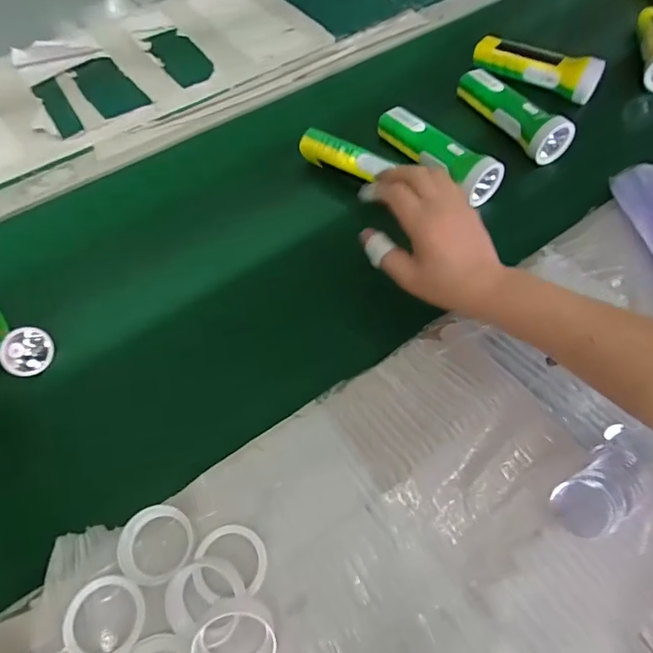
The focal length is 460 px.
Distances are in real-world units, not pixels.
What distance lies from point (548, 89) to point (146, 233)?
1.851ft

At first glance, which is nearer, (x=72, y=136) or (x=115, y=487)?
(x=115, y=487)

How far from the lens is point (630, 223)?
498mm

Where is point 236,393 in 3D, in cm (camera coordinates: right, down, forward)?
(-10.7, 8.0, 54.3)

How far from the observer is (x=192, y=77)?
2.156ft

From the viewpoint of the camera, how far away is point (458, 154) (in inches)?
20.56

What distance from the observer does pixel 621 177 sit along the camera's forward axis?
51.3 cm

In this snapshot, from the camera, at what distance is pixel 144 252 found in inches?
21.17

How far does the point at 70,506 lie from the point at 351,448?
0.284 metres

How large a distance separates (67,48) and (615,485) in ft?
2.879

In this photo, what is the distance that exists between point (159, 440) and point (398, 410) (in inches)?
10.89

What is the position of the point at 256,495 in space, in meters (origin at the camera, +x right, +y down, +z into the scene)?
(-0.056, 0.135, 0.364)

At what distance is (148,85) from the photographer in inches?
25.40

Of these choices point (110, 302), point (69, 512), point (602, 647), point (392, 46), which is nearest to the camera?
point (602, 647)

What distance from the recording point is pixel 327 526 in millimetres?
354

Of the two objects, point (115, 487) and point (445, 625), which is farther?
point (115, 487)

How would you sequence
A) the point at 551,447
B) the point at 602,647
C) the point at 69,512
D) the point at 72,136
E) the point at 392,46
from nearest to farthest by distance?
the point at 602,647 → the point at 551,447 → the point at 69,512 → the point at 72,136 → the point at 392,46

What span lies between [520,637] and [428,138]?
0.494m

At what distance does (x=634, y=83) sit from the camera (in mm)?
689

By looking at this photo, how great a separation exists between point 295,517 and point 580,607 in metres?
0.216

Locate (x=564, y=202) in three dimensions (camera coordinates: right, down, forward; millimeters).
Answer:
(302, -157, 581)

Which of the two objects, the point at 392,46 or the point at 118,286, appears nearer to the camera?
the point at 118,286

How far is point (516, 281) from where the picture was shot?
352 mm
